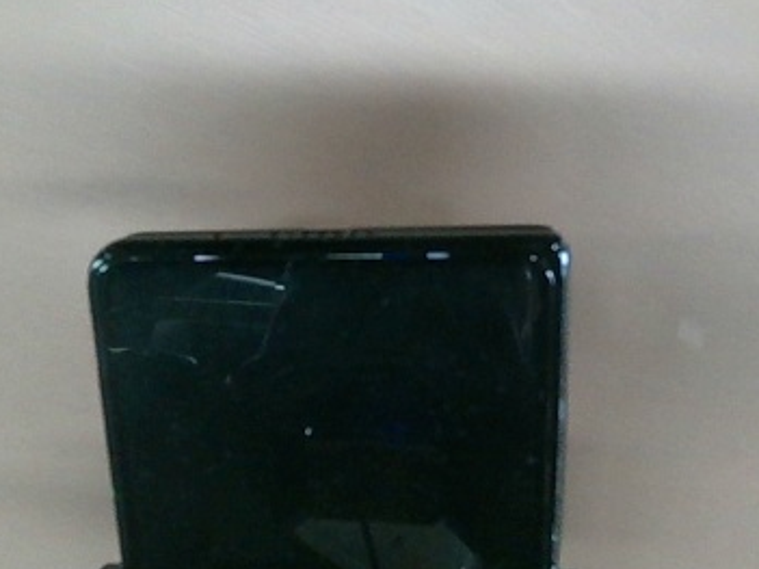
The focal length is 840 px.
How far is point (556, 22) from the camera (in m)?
0.18
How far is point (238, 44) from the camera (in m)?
0.18
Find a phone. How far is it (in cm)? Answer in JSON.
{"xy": [336, 403], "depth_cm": 13.3}
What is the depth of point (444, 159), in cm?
18.8
